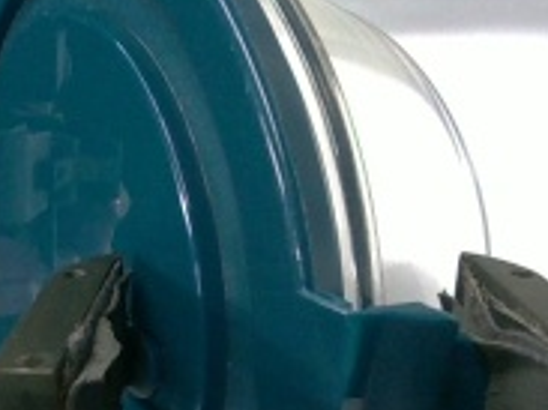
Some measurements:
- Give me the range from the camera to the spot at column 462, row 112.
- 9.0 inches
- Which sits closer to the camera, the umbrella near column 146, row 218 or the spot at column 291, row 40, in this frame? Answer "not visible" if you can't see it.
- not visible
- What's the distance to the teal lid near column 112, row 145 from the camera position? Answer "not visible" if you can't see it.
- 4.7 inches
